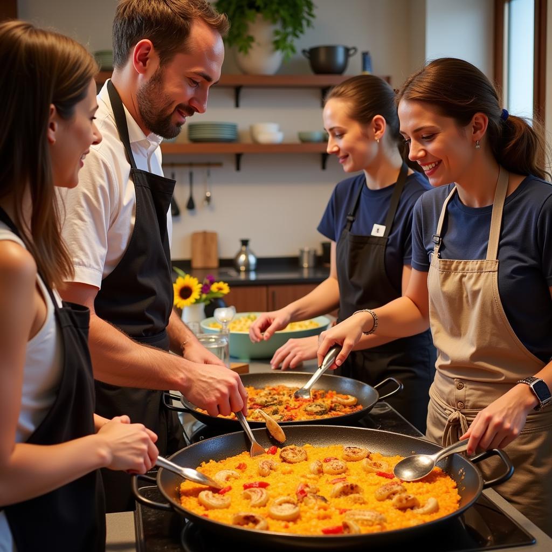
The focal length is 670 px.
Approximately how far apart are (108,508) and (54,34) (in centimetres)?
115

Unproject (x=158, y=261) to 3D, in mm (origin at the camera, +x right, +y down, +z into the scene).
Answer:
(-311, -38, 1771)

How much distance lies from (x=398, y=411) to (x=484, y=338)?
0.74m

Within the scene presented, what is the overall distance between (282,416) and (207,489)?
0.47m

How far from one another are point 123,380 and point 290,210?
13.5 ft

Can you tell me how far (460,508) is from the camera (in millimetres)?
1020

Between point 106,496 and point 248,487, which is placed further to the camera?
point 106,496

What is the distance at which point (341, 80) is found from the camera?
201 inches

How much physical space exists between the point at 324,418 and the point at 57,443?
661 mm

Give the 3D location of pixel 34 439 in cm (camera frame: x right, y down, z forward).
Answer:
(-37, 25, 102)

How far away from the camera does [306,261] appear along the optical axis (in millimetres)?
5414

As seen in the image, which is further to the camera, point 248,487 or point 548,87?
point 548,87

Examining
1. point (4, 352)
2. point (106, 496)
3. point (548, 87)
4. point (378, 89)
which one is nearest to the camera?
point (4, 352)

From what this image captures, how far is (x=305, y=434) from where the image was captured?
4.90ft

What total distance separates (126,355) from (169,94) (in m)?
0.74

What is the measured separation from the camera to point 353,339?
1871mm

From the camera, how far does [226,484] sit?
1263 mm

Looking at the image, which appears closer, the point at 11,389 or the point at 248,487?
the point at 11,389

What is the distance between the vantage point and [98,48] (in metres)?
5.18

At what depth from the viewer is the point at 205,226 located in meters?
5.48

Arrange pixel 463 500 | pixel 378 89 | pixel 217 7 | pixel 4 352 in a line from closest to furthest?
1. pixel 4 352
2. pixel 463 500
3. pixel 378 89
4. pixel 217 7

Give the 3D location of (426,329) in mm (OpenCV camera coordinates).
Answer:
(487, 172, 2178)

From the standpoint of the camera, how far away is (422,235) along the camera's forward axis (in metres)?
2.01
